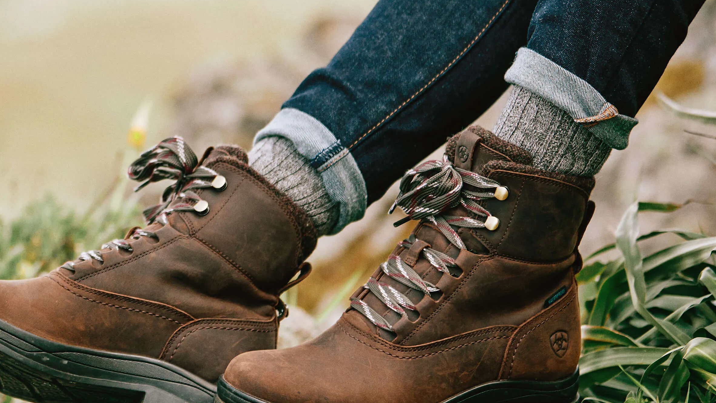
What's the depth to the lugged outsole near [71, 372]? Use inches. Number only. 36.5
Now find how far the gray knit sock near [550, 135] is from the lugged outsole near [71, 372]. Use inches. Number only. 15.5
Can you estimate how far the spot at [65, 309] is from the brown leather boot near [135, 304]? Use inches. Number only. 2.1
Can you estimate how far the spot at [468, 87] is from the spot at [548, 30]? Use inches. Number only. 5.6
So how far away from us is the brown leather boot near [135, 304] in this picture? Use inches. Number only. 37.4
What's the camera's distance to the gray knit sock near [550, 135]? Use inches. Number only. 35.0
